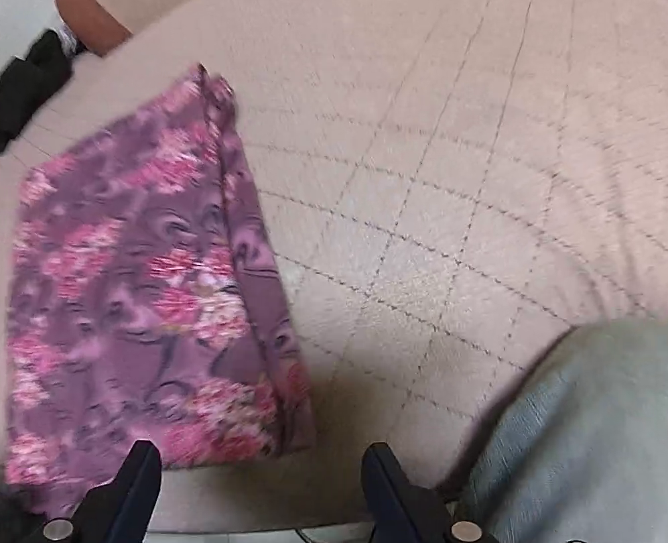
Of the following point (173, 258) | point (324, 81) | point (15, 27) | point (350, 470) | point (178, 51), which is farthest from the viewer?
point (15, 27)

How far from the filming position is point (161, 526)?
18.9 centimetres

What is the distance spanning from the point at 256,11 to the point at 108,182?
26.0cm

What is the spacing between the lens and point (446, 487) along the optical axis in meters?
0.152

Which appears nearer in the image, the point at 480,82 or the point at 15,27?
the point at 480,82

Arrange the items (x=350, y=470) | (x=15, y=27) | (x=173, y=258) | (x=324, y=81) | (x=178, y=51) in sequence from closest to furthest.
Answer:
(x=350, y=470) → (x=173, y=258) → (x=324, y=81) → (x=178, y=51) → (x=15, y=27)

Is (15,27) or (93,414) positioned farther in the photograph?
(15,27)

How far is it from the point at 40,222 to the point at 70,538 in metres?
0.287

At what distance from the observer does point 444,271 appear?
192mm

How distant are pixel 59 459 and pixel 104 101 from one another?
42.8 cm

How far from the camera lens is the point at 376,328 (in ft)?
0.638

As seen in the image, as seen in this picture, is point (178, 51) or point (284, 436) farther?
point (178, 51)

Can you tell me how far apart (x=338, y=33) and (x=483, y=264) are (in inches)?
8.89

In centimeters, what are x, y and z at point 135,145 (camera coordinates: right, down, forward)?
(-13.6, -9.5, 26.0)

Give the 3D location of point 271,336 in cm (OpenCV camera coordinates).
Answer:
(-3.1, 3.2, 20.0)

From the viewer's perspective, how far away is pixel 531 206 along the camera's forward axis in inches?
7.40

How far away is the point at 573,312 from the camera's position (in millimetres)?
161

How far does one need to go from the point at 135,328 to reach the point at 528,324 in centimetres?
19.2

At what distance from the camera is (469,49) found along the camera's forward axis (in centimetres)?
24.0

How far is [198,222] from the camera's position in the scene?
0.221 m

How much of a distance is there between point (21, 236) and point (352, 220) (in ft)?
0.858

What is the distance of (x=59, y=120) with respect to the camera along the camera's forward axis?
483mm

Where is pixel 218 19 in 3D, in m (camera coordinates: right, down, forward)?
(-0.116, -0.297, 0.401)
